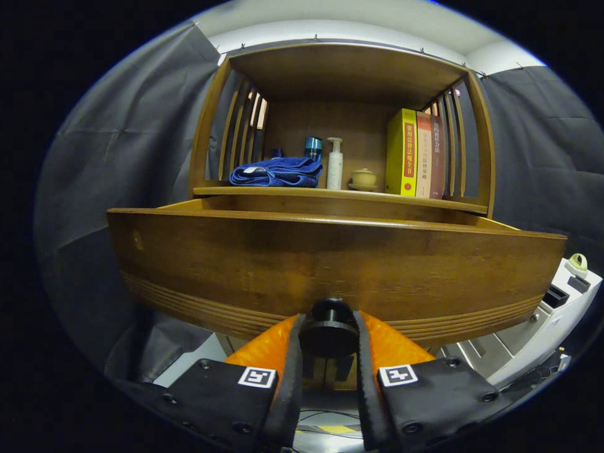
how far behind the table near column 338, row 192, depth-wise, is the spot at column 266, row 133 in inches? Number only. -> 14.0
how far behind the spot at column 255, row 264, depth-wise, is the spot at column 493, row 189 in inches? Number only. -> 3.6
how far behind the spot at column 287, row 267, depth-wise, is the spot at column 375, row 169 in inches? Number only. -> 18.7
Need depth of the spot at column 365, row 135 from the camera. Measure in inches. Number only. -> 24.0
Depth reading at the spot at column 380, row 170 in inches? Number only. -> 24.4
